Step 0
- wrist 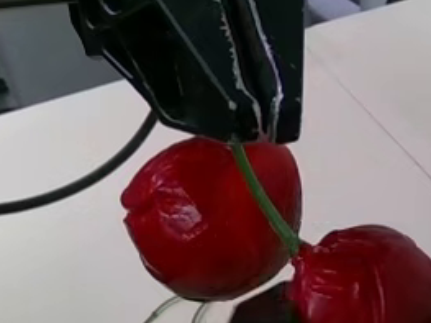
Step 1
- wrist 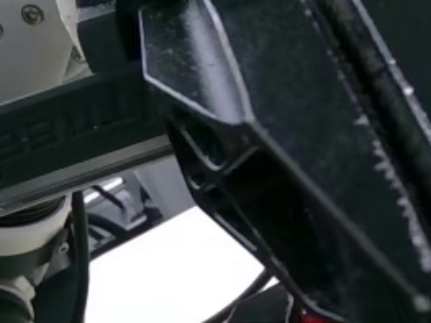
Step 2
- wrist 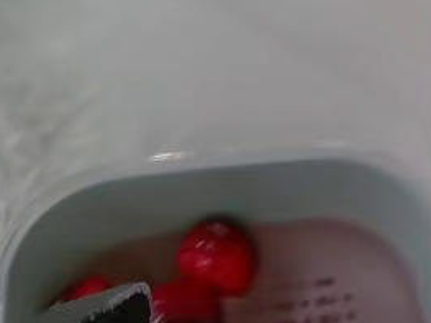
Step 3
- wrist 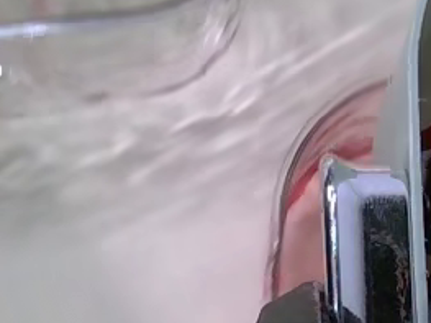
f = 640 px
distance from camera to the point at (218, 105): 0.247m
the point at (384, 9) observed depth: 0.255m
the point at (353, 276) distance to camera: 0.076m
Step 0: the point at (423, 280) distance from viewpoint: 0.081m
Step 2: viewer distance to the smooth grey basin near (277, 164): 0.240m
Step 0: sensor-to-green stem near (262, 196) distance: 0.094m
